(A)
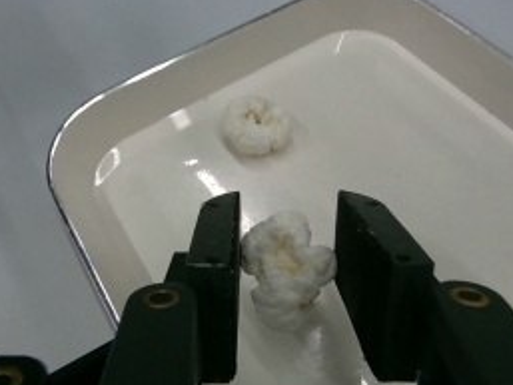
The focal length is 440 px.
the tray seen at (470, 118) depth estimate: 156 millimeters
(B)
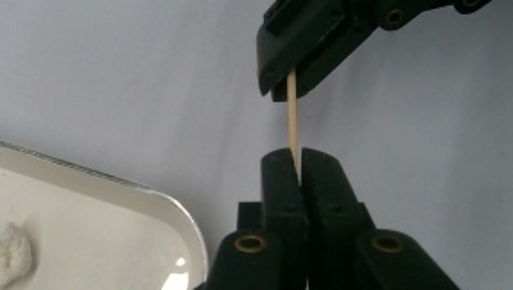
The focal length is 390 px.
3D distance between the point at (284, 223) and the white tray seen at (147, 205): 89 millimeters
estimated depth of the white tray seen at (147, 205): 150 millimeters
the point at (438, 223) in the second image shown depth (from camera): 151 millimeters
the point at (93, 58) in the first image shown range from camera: 188 millimeters
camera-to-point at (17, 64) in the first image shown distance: 189 millimeters
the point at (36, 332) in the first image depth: 124 millimeters
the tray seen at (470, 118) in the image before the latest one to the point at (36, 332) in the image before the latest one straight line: 159 millimeters
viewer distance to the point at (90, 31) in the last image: 190 millimeters
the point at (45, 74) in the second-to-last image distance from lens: 184 millimeters
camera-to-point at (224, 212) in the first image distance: 94 millimeters
